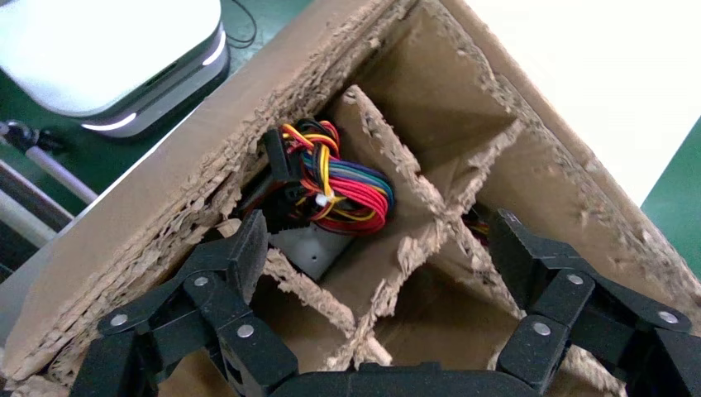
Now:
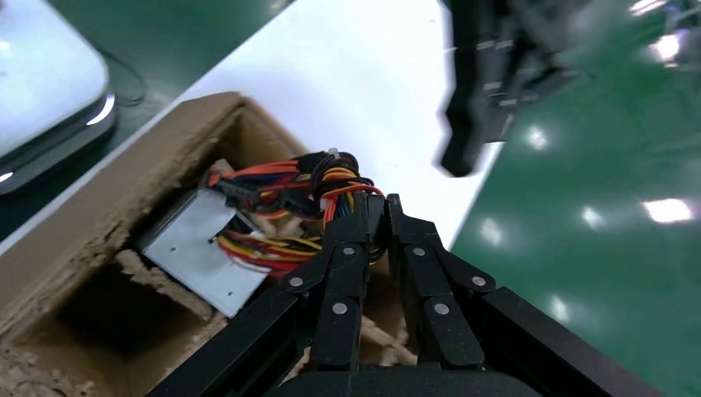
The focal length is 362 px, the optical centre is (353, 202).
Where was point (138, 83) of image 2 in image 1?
[250, 22]
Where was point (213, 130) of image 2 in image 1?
[376, 23]
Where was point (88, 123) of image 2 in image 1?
[203, 63]
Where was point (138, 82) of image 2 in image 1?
[250, 21]
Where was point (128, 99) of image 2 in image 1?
[240, 40]
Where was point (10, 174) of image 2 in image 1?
[135, 116]
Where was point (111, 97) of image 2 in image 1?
[223, 34]
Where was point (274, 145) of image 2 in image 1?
[467, 56]
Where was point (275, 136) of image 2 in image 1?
[471, 39]
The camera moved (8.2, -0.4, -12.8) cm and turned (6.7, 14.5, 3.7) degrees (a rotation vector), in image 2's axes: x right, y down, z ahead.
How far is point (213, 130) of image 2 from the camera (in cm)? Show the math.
Match in image 1: (376, 23)
Lens distortion: small
With the camera's turn undone = (376, 23) rotated by (-6.7, -14.5, -3.7) degrees = (275, 72)
Disparity in x = 275 − 213 = 62 px
Pixels from centre = 275 − 353 = -78 px
Depth = (focal length × move right − pixels from centre × move ahead) / disparity = (362 × 8.2 − (-78) × (-12.8)) / 62 = (2968.4 − 998.4) / 62 = 1970 / 62 = 31.8 cm
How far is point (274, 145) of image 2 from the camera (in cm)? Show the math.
Match in image 1: (467, 56)
Lens distortion: small
With the camera's turn undone = (467, 56) rotated by (-6.7, -14.5, -3.7) degrees = (362, 105)
Disparity in x = 362 − 274 = 88 px
Pixels from centre = 362 − 353 = 9 px
Depth = (focal length × move right − pixels from centre × move ahead) / disparity = (362 × 8.2 − 9 × (-12.8)) / 88 = (2968.4 − (-115.2)) / 88 = 3083.6 / 88 = 35.0 cm
